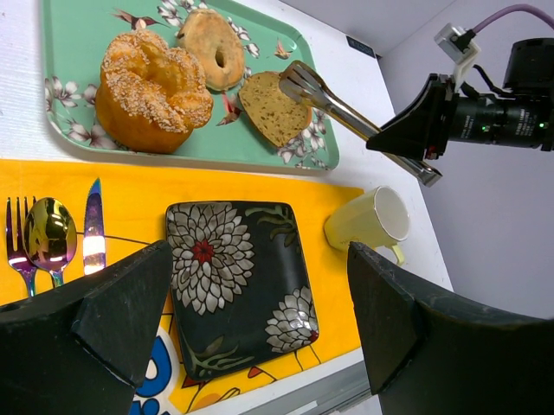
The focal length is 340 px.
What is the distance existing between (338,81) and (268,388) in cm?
60.8

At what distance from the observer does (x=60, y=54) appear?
38.3 cm

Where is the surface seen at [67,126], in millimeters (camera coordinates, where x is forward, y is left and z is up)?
(363, 219, 91)

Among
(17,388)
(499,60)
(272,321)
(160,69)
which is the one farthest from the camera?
(499,60)

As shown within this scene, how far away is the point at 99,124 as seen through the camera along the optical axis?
1.257 ft

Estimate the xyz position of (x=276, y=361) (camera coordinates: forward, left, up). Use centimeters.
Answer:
(42.2, -0.8, -18.9)

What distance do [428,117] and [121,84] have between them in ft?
1.175

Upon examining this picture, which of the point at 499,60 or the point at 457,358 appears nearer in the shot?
the point at 457,358

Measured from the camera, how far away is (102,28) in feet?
1.397

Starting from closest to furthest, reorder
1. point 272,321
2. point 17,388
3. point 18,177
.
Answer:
point 17,388 → point 18,177 → point 272,321

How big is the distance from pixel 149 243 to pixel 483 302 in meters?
0.736

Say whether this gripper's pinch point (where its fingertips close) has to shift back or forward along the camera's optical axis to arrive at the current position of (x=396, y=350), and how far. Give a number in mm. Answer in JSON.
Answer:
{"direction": "back", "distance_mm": 56}

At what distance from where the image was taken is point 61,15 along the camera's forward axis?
39.8 cm

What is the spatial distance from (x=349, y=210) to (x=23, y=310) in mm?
464

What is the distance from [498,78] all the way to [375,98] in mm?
256

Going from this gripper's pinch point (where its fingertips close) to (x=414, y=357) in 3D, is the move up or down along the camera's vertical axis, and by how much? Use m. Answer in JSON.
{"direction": "down", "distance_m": 0.020}

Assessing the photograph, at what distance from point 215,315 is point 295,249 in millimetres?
146

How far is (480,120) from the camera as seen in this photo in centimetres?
40.6

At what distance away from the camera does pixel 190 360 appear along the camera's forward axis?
343 millimetres

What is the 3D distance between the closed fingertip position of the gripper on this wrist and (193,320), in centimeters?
25.4

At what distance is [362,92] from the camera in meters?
0.780

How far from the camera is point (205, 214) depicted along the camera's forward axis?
1.345ft

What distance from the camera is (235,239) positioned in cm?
43.4

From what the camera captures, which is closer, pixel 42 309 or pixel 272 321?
pixel 42 309

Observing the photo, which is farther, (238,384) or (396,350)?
(238,384)

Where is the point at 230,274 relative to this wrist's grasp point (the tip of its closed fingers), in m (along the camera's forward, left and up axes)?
(0.267, 0.043, -0.061)

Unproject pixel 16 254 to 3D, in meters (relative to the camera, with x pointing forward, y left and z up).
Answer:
(0.299, 0.226, -0.039)
